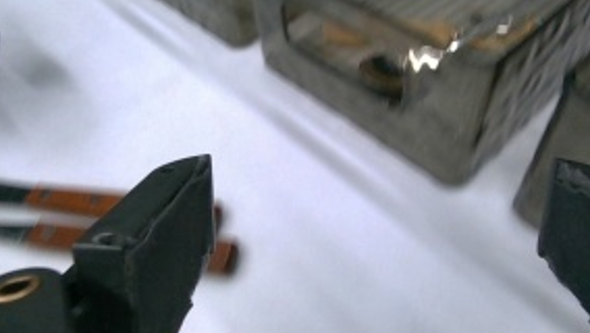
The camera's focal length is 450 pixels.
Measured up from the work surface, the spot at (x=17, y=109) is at 0.0 inches.
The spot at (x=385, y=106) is 1.1 inches above the work surface.
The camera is 7.0 inches above the work surface.
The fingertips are 3.5 inches off the work surface.
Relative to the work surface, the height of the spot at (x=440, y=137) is 1.1 inches.
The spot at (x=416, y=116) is 1.3 inches above the work surface.
